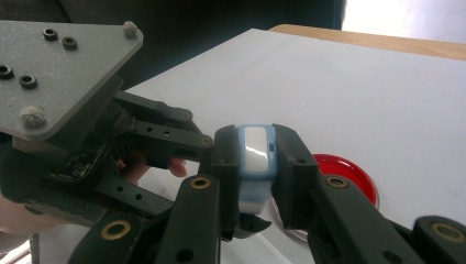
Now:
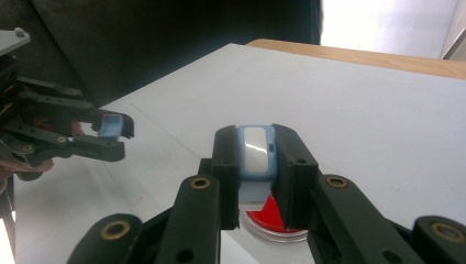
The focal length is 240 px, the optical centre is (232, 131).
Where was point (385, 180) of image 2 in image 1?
[437, 182]
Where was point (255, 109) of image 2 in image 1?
[283, 98]
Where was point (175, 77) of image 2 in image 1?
[195, 63]
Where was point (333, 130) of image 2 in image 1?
[372, 123]
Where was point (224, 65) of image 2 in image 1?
[247, 51]
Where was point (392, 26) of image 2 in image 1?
[423, 12]
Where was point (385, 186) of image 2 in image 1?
[438, 188]
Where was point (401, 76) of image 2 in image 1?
[449, 64]
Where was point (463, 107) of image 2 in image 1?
out of view
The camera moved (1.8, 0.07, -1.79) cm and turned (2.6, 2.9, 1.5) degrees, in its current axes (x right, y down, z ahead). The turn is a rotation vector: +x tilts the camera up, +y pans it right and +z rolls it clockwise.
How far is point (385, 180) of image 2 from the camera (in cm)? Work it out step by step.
In image 1: (437, 182)
Lens distortion: small
With the camera's turn undone = (437, 182) rotated by (-2.6, -2.9, -1.5) degrees = (420, 186)
Shift in x = 420 - 385 = 35 px
Pixels from centre = 420 - 232 = 188 px
Depth = (focal length × move right - pixels from centre × move ahead) / shift = (240 × 1.8 - 188 × (-1.79)) / 35 = (432 - (-336.52)) / 35 = 768.52 / 35 = 22.0 cm
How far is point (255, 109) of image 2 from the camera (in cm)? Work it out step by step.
In image 1: (283, 98)
Lens distortion: small
With the camera's turn undone = (283, 98) rotated by (-2.6, -2.9, -1.5) degrees = (269, 108)
Shift in x = 269 - 255 = 14 px
Pixels from centre = 269 - 232 = 37 px
Depth = (focal length × move right - pixels from centre × move ahead) / shift = (240 × 1.8 - 37 × (-1.79)) / 14 = (432 - (-66.23)) / 14 = 498.23 / 14 = 35.6 cm
